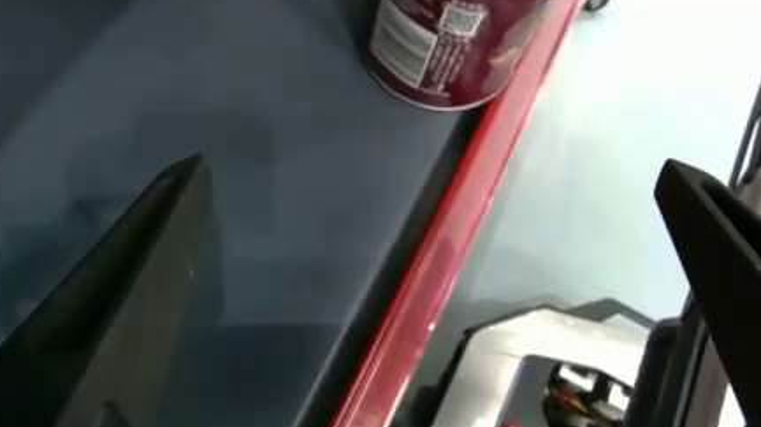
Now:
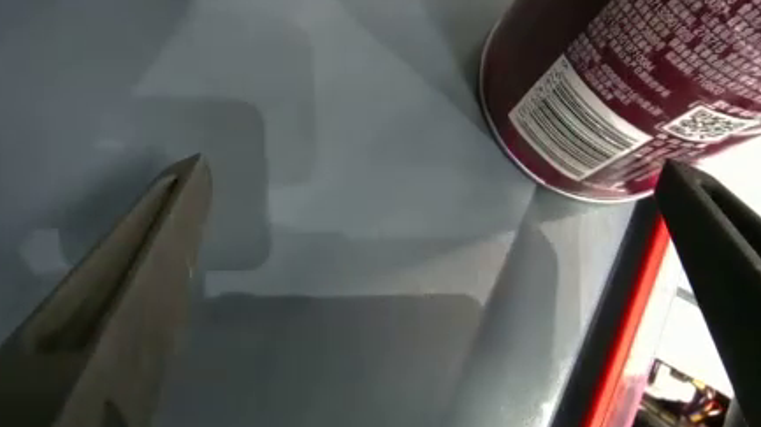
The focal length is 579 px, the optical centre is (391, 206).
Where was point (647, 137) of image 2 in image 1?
[435, 36]
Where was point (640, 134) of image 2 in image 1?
[431, 34]
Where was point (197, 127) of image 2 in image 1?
[156, 46]
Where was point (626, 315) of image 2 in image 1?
[455, 176]
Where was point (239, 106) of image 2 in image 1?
[186, 34]
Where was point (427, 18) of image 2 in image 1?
out of view
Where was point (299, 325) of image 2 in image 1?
[220, 171]
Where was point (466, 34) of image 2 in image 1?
out of view
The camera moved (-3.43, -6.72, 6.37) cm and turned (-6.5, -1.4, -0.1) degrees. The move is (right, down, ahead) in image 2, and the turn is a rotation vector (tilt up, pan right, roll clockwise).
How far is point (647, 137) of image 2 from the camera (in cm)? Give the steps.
Match in image 1: (435, 36)
Lens distortion: small
Without the rotation = (435, 36) rotated by (6.5, 1.4, 0.1) degrees = (452, -39)
Parallax in x = 452 − 647 = -195 px
Pixels from centre = 452 − 391 = 61 px
Depth = (focal length × move right − pixels from centre × move ahead) ÷ parallax = (579 × (-3.43) − 61 × 6.37) ÷ (-195) = (-1985.97 − 388.57) ÷ (-195) = -2374.54 ÷ (-195) = 12.2 cm
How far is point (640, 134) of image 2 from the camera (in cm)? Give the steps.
Match in image 1: (431, 34)
Lens distortion: small
Without the rotation = (431, 34) rotated by (6.5, 1.4, 0.1) degrees = (448, -41)
Parallax in x = 448 − 640 = -192 px
Pixels from centre = 448 − 391 = 57 px
Depth = (focal length × move right − pixels from centre × move ahead) ÷ parallax = (579 × (-3.43) − 57 × 6.37) ÷ (-192) = (-1985.97 − 363.09) ÷ (-192) = -2349.06 ÷ (-192) = 12.2 cm
